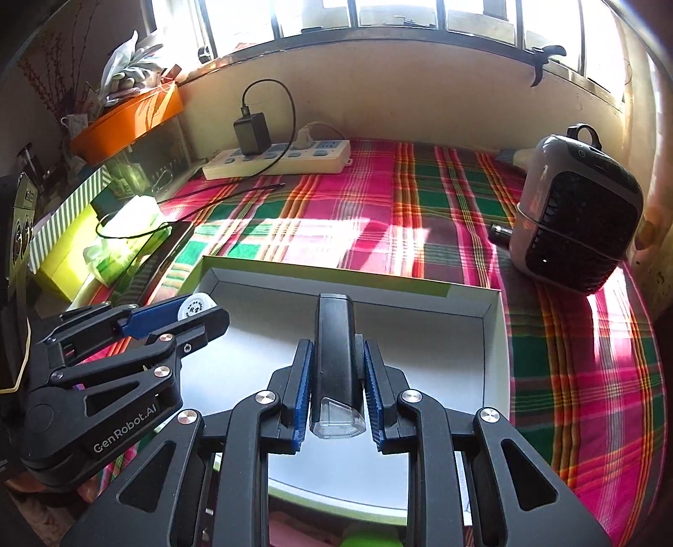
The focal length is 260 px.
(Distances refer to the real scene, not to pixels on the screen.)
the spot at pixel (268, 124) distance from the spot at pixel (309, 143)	0.143 meters
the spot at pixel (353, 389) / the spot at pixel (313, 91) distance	0.468 meters
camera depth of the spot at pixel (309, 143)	0.364 meters
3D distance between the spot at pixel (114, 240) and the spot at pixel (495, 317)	0.432 meters
